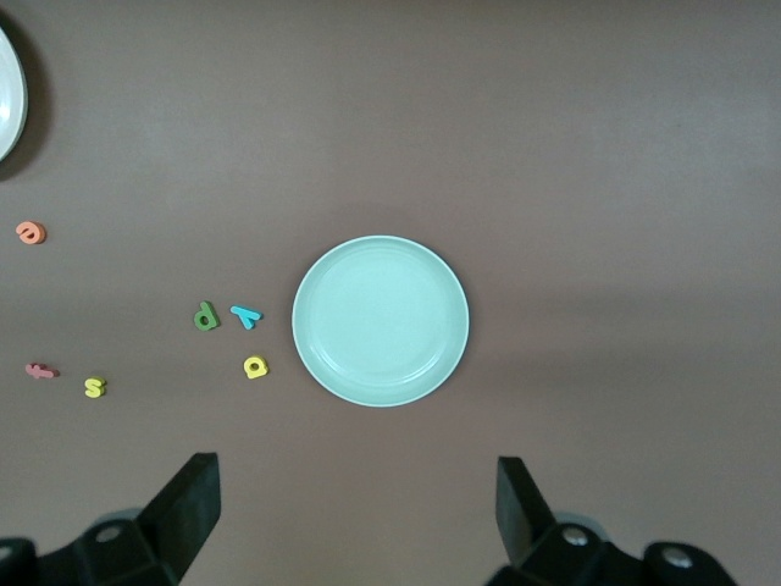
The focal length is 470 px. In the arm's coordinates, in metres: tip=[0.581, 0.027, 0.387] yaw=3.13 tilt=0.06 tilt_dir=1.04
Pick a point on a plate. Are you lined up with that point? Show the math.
Plate: pixel (381, 310)
Going straight down, the gripper lands at: (390, 291)
Gap right in the image ≈ -0.011 m
Gap up in the image ≈ -0.023 m
Image right, in the arm's axes = (cos(yaw), sin(yaw)) = (cos(3.13), sin(3.13)) = (-1.000, 0.012)
Image up, in the arm's axes = (-sin(yaw), cos(yaw)) = (-0.012, -1.000)
Move = gap right · image right + gap up · image up = -0.011 · (-1.000, 0.012) + (-0.023) · (-0.012, -1.000) = (0.011, 0.023) m
New position = tip + move = (0.581, 0.027) + (0.011, 0.023) = (0.592, 0.050) m
Distance to move = √(0.011² + 0.023²) = 0.025 m
Lined up (within 0.02 m)? 0.025 ≥ 0.02, so no
